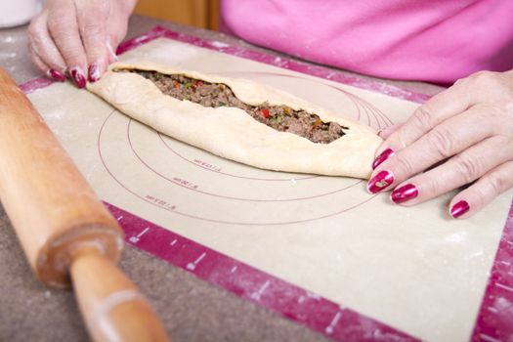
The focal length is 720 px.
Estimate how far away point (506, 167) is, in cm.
50.0
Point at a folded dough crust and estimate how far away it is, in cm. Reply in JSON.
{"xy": [239, 124], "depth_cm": 55.4}
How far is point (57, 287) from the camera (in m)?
0.435
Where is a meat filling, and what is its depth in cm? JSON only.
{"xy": [258, 112], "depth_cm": 57.2}
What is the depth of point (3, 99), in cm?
51.4
